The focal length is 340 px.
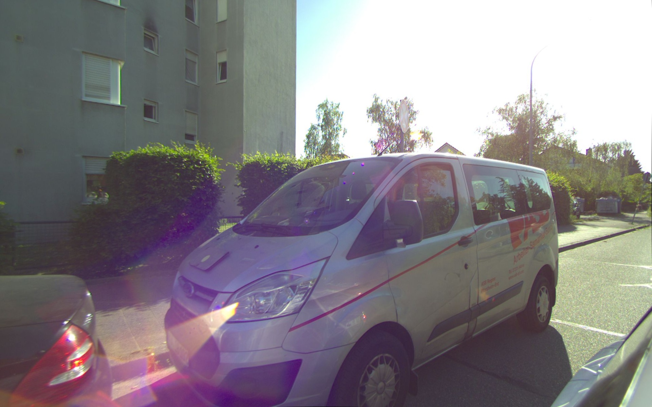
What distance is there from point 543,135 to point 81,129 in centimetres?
3995

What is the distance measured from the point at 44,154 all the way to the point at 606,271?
13.5m

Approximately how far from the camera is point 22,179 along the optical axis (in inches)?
331

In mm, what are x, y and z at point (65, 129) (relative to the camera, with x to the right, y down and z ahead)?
(-6775, -1791, 8913)

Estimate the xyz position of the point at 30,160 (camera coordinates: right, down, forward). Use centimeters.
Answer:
(-734, -94, 849)

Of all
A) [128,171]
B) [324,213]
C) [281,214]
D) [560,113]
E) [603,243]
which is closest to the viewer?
[324,213]

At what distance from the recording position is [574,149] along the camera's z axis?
34612mm

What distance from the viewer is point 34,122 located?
8.53 m

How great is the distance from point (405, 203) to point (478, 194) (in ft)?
3.66

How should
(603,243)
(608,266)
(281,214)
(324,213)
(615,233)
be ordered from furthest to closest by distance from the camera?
(615,233) → (603,243) → (608,266) → (281,214) → (324,213)

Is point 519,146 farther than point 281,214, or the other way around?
point 519,146

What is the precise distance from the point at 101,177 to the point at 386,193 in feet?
32.0

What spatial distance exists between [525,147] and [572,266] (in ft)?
116

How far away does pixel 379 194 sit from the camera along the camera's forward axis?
95.9 inches

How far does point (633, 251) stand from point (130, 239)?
43.0 feet

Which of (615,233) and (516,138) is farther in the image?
(516,138)

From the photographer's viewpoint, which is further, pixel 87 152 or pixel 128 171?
pixel 87 152

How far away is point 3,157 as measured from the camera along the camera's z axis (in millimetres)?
8190

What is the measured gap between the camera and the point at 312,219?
2.56 m

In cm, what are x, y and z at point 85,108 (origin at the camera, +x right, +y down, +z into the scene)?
(-642, -240, 915)

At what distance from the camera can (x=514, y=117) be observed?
128 ft

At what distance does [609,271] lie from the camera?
7109 mm

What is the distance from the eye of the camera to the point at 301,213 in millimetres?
2811
